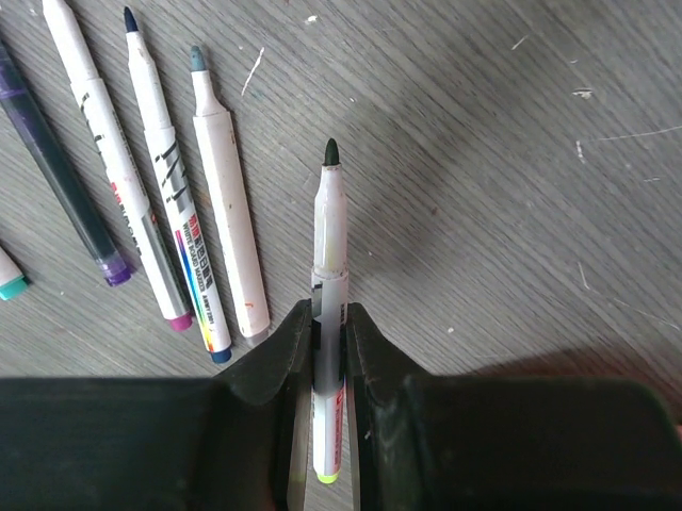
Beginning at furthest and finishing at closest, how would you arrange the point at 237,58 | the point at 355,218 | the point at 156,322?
the point at 156,322, the point at 355,218, the point at 237,58

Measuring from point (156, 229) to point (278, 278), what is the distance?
51mm

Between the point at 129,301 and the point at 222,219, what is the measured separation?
0.071 metres

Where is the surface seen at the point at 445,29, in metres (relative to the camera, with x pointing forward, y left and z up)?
(0.125, -0.033, 0.069)

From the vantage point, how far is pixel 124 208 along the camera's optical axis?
0.153 m

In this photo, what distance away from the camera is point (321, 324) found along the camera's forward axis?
11.6cm

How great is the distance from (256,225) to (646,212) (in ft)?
0.455

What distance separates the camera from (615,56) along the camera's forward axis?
0.403 ft

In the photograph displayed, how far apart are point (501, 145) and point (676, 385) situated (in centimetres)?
13.1

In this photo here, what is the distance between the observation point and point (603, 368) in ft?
0.568

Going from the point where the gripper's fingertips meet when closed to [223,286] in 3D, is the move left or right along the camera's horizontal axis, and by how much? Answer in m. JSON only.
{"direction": "left", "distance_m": 0.045}

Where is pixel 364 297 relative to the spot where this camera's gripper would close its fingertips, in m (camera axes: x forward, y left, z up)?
(0.021, -0.014, 0.003)

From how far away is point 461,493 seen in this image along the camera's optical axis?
2.9 centimetres

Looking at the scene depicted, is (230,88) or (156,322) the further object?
(156,322)

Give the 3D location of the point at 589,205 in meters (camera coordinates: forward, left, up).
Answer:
(0.144, -0.088, 0.019)

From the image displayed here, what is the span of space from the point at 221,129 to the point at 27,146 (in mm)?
73

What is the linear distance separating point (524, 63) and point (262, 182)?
94 mm

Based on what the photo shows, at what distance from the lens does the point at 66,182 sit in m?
0.155

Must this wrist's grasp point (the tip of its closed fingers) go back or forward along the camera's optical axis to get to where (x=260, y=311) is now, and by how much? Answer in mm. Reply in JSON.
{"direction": "forward", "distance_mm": 20}

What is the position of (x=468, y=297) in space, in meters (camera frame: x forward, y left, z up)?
(0.165, -0.052, -0.015)

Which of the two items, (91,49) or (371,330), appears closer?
(371,330)

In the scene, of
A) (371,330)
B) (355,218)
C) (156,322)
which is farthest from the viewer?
(156,322)

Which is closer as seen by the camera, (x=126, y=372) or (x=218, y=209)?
(x=218, y=209)

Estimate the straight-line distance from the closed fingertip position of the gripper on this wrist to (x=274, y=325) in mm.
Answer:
42

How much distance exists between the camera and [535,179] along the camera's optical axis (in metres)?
0.142

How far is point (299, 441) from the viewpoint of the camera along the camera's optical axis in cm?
8.3

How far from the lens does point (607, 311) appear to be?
0.161m
